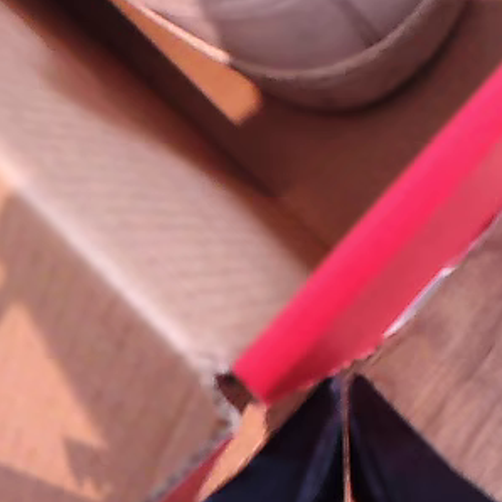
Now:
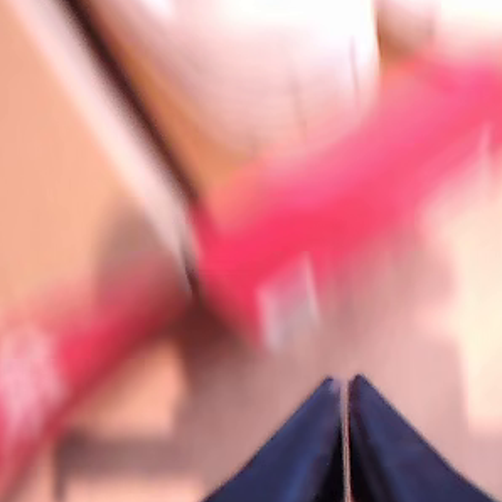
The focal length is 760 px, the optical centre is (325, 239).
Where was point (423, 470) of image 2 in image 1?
on the gripper
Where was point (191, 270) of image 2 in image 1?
[224, 383]
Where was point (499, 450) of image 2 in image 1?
out of view
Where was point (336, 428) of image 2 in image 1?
on the gripper
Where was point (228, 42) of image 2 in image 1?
out of view
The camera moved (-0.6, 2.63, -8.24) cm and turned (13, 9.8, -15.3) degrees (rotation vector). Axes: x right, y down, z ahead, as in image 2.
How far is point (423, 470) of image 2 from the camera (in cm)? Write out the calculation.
In image 1: it moves with the camera, so can't triangulate
Estimated depth ≈ 9.6 cm
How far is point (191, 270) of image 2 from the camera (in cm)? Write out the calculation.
In image 1: (224, 383)
Lens distortion: small
Without the rotation = (224, 383) rotated by (-13, -9.8, 15.3) degrees = (12, 527)
Disparity in y = 527 - 270 = 257 px
Pixels from centre = 527 - 239 = 288 px
Depth = (focal length * move down - pixels from centre * move ahead) / disparity = (760 * 2.63 - 288 * (-8.24)) / 257 = (1998.8 - (-2373.12)) / 257 = 4371.92 / 257 = 17.0 cm
